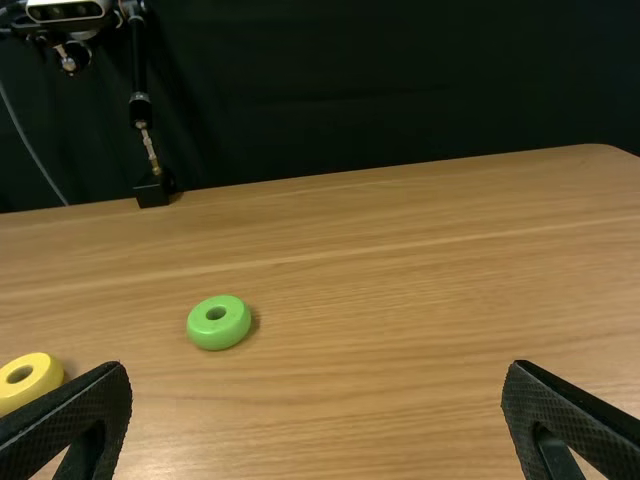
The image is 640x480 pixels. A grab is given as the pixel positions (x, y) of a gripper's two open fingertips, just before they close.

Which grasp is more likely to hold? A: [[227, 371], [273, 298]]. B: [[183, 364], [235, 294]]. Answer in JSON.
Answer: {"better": "B", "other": "slips"}

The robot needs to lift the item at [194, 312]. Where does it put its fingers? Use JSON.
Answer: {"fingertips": [[177, 343], [262, 313]]}

